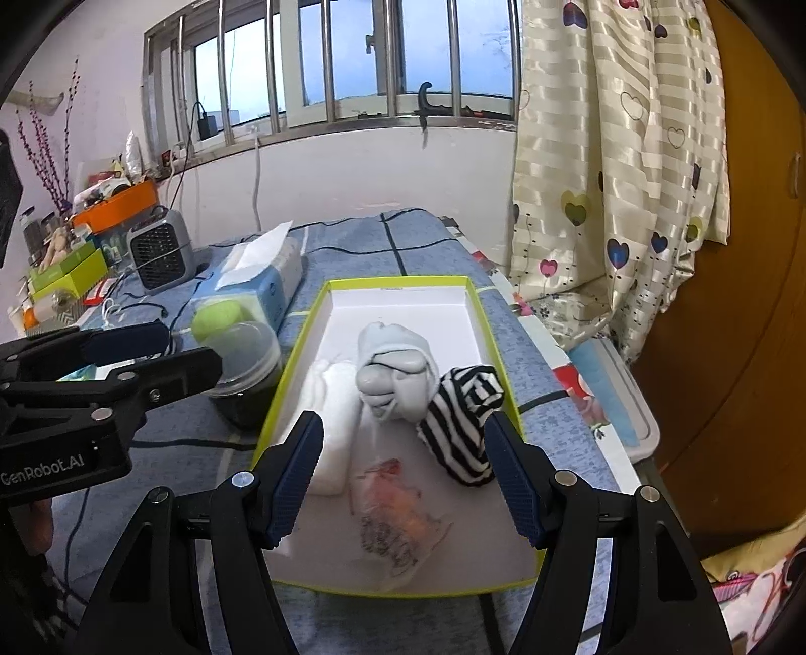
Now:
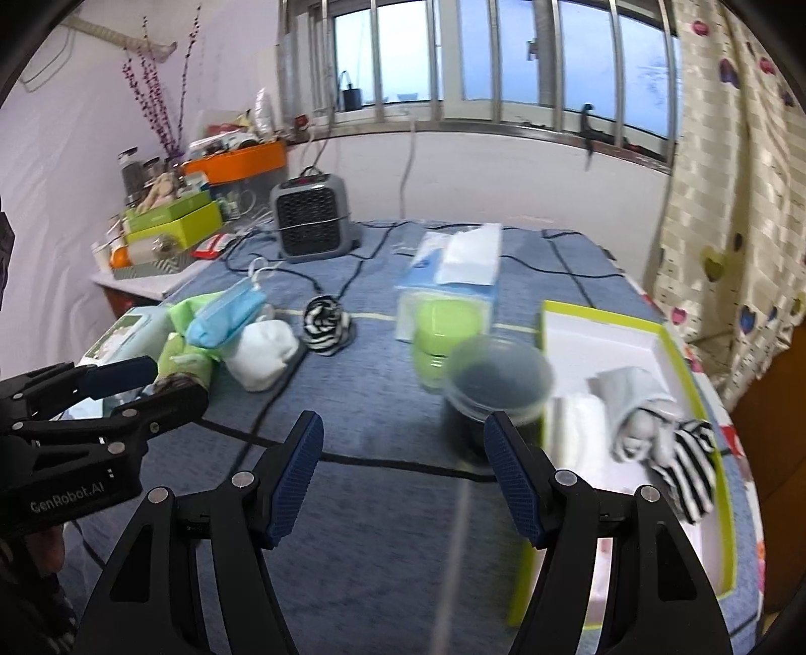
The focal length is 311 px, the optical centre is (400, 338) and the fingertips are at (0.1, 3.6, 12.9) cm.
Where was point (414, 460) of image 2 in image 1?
[195, 437]
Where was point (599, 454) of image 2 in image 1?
[336, 415]
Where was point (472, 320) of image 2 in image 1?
[232, 314]
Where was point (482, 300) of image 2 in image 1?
[249, 295]
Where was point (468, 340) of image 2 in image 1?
[218, 332]
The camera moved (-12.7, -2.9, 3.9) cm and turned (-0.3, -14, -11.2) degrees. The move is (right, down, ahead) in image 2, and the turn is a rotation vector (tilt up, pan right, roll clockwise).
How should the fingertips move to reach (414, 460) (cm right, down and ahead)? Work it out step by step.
Match in image 1: (195, 437)
Lens distortion: too large to triangulate
Depth ≈ 18.8 cm
Right of the camera ≈ 0.9 cm
Down from the camera ≈ 7.8 cm
Offset = (right, down, depth) - fingertips = (0.9, 7.8, 18.8) - (0.1, 3.6, 12.9) = (0.8, 4.2, 5.9) cm
Between the fingers? no
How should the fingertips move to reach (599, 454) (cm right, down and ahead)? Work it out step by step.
Match in image 1: (336, 415)
Lens distortion: too large to triangulate
Depth ≈ 15.1 cm
Right of the camera ≈ 12.1 cm
Down from the camera ≈ 7.1 cm
Offset = (right, down, depth) - fingertips = (12.1, 7.1, 15.1) - (0.1, 3.6, 12.9) = (12.0, 3.5, 2.2) cm
Between the fingers? no
